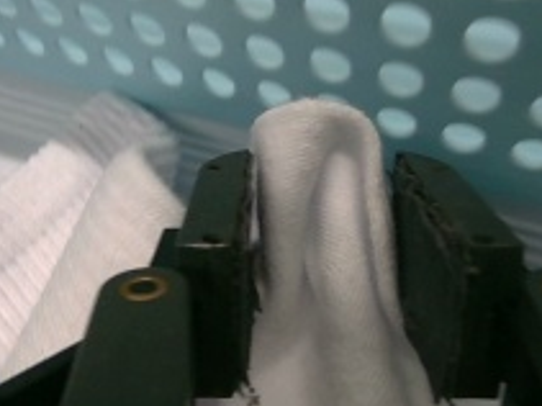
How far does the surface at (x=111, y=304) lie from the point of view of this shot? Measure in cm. 6.8 cm.
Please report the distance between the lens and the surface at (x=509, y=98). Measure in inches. 4.2 in.
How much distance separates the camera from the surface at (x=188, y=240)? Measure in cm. 7.6 cm.
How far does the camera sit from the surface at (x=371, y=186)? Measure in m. 0.100 m.
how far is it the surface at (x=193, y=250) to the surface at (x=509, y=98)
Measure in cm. 6.9 cm.
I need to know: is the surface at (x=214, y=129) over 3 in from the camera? Yep.
